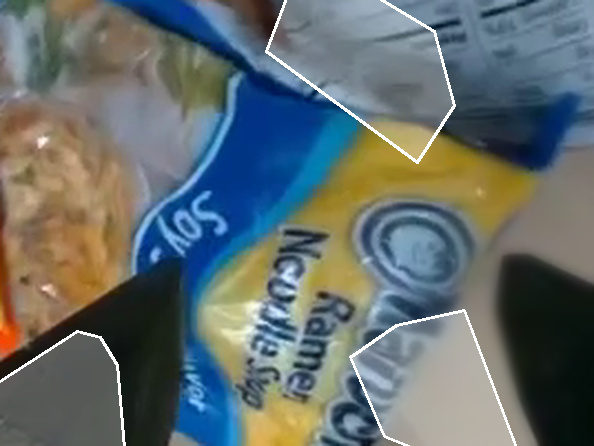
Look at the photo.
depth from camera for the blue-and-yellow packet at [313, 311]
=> 12.8 centimeters.
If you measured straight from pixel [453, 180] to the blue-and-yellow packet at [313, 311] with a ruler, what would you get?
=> 3.5 centimeters.
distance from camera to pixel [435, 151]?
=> 10.9 centimeters.
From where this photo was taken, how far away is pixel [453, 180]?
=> 11.0 centimeters.
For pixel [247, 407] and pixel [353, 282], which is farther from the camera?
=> Pixel [247, 407].
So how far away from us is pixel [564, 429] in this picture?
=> 9.0 centimeters.
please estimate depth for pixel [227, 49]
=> 11.8 centimeters.
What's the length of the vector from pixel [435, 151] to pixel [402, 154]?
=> 0.5 centimeters.
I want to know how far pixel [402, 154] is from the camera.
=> 11.1 centimeters.
